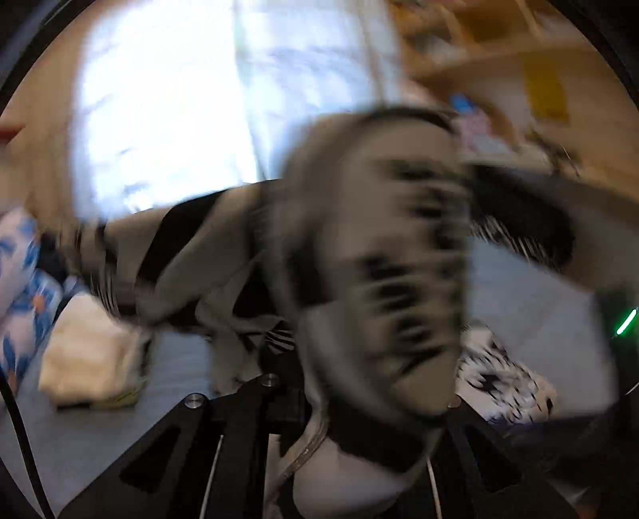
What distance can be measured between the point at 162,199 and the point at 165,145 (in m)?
0.30

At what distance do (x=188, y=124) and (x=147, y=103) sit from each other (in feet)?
1.11

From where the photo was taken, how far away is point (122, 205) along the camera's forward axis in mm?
1038

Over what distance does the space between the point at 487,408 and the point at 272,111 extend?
1.35 m

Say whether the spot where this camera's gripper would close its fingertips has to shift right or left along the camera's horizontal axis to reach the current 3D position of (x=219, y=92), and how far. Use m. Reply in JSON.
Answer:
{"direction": "left", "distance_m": 0.500}

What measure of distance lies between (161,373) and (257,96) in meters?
1.25

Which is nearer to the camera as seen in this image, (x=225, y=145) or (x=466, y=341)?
(x=466, y=341)

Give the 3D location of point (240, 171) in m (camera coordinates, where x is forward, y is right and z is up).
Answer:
(1.130, -0.391, 0.503)

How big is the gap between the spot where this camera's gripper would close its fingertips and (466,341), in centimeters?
29.6

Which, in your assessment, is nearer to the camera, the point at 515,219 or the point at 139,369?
the point at 139,369

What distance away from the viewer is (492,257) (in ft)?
1.59

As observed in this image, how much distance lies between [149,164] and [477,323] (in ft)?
4.94

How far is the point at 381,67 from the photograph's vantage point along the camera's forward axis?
1083mm

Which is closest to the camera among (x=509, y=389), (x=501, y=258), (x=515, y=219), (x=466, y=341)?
(x=509, y=389)

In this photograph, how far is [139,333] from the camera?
0.43 meters

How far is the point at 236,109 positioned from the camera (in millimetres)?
989

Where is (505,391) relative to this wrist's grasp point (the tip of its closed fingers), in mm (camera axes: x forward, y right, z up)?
(71, 225, -110)

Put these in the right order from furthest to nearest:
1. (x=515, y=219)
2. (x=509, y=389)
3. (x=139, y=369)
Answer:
1. (x=515, y=219)
2. (x=139, y=369)
3. (x=509, y=389)

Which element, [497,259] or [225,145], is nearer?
[497,259]

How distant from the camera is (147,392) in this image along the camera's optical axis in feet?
1.07

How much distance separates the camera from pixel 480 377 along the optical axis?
0.24m

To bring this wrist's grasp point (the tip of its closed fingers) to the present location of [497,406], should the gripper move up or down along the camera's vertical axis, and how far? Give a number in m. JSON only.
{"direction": "down", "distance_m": 0.120}

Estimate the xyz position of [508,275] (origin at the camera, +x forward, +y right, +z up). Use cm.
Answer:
(41.2, 41.2, -1.0)

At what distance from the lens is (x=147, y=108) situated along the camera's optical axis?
87.5cm

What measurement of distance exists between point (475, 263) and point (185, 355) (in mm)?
653

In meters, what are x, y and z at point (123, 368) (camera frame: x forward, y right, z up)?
(0.329, -0.369, -0.187)

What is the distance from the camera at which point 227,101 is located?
964mm
